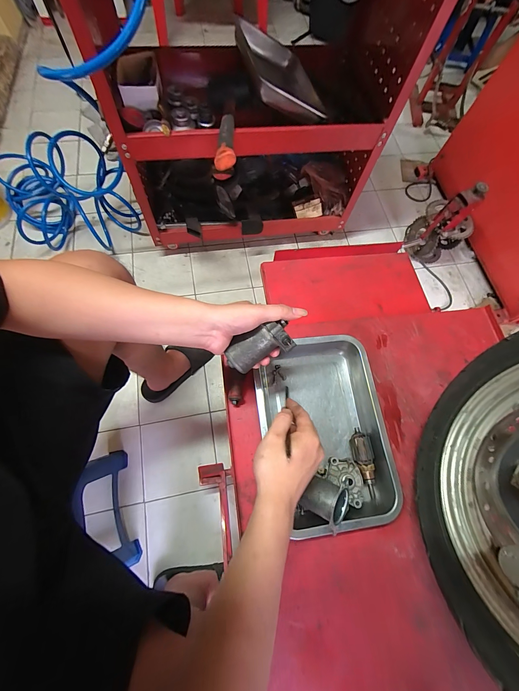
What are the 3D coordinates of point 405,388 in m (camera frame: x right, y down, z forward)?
(0.285, 0.084, 0.547)

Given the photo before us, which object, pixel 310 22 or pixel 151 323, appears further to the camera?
pixel 310 22

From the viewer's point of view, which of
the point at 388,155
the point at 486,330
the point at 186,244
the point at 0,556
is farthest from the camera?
the point at 388,155

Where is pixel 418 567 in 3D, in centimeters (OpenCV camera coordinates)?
(25.2, 35.2, 44.3)

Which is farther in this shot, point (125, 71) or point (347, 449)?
point (125, 71)

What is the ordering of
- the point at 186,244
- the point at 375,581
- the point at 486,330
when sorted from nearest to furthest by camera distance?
1. the point at 375,581
2. the point at 486,330
3. the point at 186,244

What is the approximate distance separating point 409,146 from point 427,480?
1520 millimetres

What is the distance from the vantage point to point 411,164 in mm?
1230

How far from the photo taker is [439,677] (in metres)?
0.40

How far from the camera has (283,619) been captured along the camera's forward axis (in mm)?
411

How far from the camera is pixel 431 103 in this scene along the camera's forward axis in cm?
136.5

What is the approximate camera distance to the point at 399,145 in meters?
1.33

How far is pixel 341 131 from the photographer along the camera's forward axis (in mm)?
686

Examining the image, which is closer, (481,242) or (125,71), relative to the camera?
(125,71)

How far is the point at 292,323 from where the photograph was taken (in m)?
0.58

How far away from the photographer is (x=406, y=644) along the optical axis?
410 mm

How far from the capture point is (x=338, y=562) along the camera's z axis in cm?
44.2

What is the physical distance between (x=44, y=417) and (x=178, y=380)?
39.7cm

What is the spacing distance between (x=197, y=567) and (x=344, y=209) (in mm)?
1111

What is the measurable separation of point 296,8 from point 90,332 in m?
2.46

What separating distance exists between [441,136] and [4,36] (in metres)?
2.02

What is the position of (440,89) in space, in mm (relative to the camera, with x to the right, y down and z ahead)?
(871, -1229, 1342)

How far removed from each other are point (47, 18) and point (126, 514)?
221.8 cm
